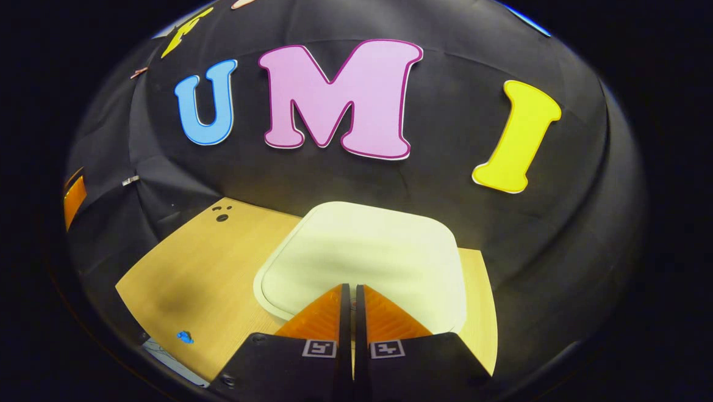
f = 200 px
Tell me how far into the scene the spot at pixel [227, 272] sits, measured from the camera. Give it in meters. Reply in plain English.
In camera coordinates, the spot at pixel [227, 272] has a depth of 0.432 meters.
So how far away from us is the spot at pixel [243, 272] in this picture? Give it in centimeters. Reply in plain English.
The spot at pixel [243, 272] is at a depth of 44.5 centimeters.
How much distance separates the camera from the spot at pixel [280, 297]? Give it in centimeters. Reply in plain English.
The spot at pixel [280, 297] appears at a camera distance of 14.4 centimeters.
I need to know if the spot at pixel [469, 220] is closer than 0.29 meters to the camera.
no
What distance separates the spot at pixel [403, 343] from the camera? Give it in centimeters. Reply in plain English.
In camera coordinates, the spot at pixel [403, 343] has a depth of 6.2 centimeters.
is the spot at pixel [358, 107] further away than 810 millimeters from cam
no
